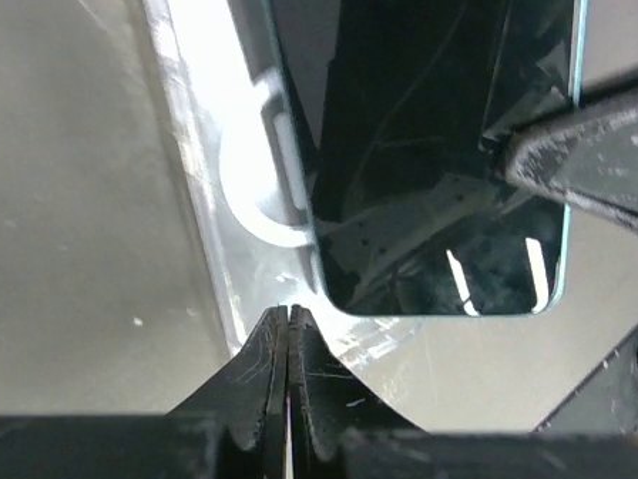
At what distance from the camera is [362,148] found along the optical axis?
0.152 m

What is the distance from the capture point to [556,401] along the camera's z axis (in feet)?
0.984

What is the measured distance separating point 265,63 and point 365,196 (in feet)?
0.151

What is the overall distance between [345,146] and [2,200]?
0.286ft

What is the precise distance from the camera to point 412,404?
23.3 centimetres

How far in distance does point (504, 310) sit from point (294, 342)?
0.079 m

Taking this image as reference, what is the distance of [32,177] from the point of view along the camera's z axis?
128mm

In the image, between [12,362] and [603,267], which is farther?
[603,267]

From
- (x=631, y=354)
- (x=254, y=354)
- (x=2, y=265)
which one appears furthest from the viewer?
(x=631, y=354)

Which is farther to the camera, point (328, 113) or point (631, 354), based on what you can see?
point (631, 354)

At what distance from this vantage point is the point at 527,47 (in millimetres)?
131

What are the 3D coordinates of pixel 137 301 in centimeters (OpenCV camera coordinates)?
(-5.1, 1.7, 15.2)

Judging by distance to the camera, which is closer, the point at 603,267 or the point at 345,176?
the point at 345,176

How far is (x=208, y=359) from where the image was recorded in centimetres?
17.0

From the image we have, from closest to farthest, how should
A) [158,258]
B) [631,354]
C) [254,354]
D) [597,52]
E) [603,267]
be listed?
[254,354] → [158,258] → [597,52] → [603,267] → [631,354]

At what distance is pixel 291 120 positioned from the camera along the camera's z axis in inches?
6.03

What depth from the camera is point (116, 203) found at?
141 mm

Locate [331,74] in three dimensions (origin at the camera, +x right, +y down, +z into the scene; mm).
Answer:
(3, -42, 145)

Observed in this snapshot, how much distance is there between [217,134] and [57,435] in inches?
4.96

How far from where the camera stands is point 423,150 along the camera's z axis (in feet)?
0.490

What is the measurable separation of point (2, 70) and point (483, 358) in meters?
0.216

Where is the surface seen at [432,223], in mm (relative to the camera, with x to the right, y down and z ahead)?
(31, -5, 158)

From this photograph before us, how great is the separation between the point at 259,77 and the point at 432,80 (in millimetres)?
47
